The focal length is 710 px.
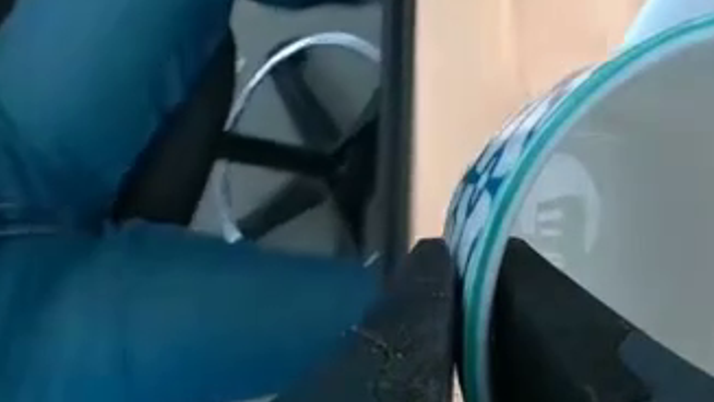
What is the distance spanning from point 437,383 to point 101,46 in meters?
0.69

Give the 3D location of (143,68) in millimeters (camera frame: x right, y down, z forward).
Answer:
(-208, -130, 703)

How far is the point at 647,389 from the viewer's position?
6.2 cm

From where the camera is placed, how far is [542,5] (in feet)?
0.97

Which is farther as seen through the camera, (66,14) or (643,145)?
(66,14)

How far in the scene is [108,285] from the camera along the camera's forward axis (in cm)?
74.8

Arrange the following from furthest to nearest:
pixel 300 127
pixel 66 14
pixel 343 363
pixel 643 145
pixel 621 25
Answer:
pixel 300 127 > pixel 66 14 > pixel 621 25 > pixel 643 145 > pixel 343 363

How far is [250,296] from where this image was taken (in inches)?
30.33

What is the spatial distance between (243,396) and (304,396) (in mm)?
736

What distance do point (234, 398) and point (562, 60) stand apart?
583 millimetres

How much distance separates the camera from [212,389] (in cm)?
75.5

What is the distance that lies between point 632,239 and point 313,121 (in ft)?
4.07

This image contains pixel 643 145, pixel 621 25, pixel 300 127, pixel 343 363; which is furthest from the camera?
pixel 300 127

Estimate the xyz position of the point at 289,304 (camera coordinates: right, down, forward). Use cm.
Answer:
(-7.0, 10.9, 77.5)

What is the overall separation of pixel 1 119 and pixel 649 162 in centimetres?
71.3

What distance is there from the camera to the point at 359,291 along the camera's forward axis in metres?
0.81

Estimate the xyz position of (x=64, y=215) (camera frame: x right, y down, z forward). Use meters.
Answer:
(-0.295, 0.013, 0.746)

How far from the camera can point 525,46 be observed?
300 mm

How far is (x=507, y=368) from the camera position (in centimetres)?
9.0

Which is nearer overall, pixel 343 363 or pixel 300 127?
pixel 343 363

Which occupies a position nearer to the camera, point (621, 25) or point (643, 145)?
point (643, 145)

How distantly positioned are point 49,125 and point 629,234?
2.224 feet

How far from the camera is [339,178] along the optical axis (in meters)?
1.23
